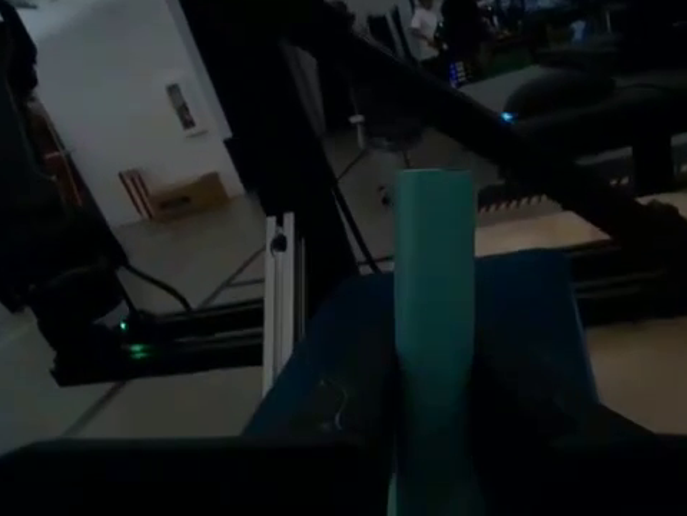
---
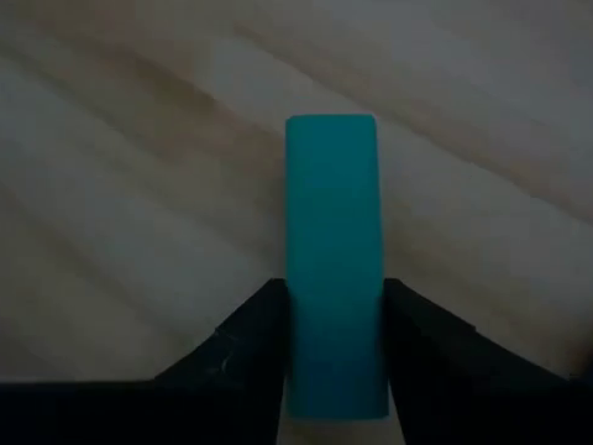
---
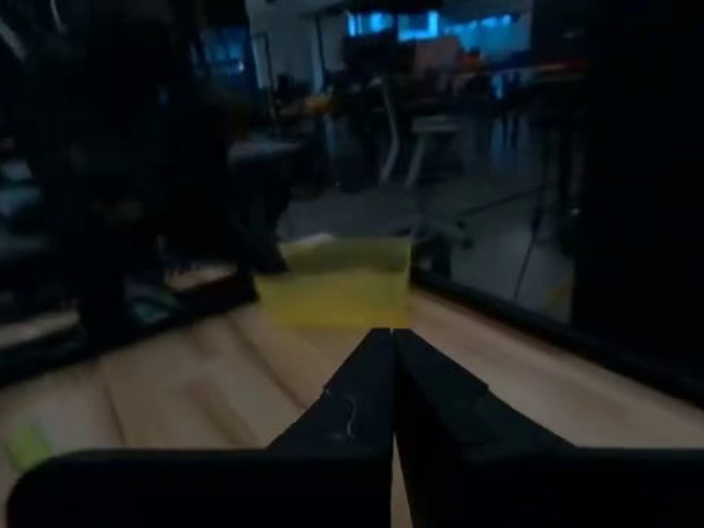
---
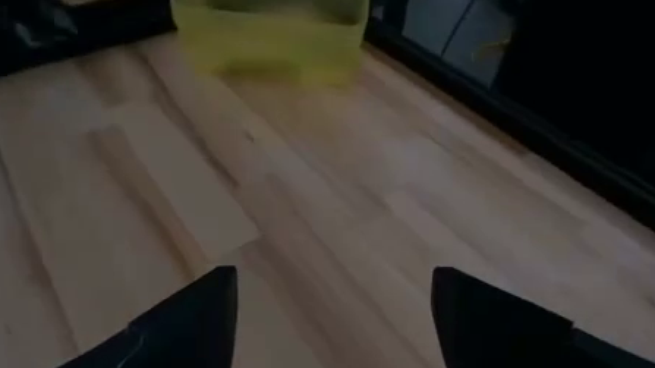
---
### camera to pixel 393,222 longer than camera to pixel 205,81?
nope

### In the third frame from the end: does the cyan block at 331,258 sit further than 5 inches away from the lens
nope

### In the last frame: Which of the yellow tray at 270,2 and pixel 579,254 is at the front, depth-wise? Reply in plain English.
Of the two, the yellow tray at 270,2 and pixel 579,254, the one nearest the camera is pixel 579,254.

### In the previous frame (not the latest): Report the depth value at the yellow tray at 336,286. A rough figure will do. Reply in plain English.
The yellow tray at 336,286 sits 22 inches from the camera.

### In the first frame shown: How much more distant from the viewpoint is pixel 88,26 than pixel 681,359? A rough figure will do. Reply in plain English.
The depth of pixel 88,26 exceeds that of pixel 681,359 by 166 inches.

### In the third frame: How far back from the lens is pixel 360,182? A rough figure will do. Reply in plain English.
From where the picture was taken, pixel 360,182 is about 176 inches away.

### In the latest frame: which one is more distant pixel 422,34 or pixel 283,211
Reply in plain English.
Given pixel 422,34 and pixel 283,211, the farther one from the lens is pixel 422,34.

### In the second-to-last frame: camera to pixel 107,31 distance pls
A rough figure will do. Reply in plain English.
From the lens, pixel 107,31 is about 12 inches away.

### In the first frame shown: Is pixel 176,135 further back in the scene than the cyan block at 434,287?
yep

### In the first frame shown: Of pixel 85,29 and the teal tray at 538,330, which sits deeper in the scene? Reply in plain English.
From the camera's viewpoint, the farther of pixel 85,29 and the teal tray at 538,330 is pixel 85,29.

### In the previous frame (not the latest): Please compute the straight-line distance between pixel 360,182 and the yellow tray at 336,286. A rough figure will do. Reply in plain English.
The 3D distance between pixel 360,182 and the yellow tray at 336,286 comes to 157 inches.

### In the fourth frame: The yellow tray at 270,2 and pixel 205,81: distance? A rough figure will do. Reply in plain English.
As the crow flies, the yellow tray at 270,2 to pixel 205,81 is 5 inches.

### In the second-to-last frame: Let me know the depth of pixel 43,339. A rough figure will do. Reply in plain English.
Measured from the camera, pixel 43,339 is 22 inches away.

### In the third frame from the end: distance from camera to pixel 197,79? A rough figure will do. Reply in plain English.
The camera sees pixel 197,79 at a depth of 5 inches.

